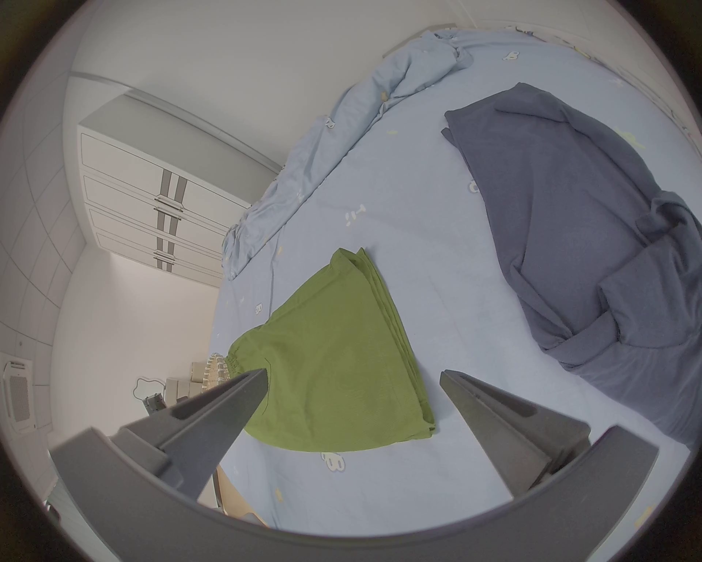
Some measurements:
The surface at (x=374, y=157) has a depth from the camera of 36.7 cm.
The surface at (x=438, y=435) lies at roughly 14.5 cm from the camera.
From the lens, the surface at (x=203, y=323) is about 246.3 cm away.
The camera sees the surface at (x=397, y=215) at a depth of 27.1 cm.
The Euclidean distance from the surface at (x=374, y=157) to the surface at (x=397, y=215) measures 19.8 cm.
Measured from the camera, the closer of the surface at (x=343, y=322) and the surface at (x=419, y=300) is the surface at (x=419, y=300).
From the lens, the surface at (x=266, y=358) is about 36.1 cm away.
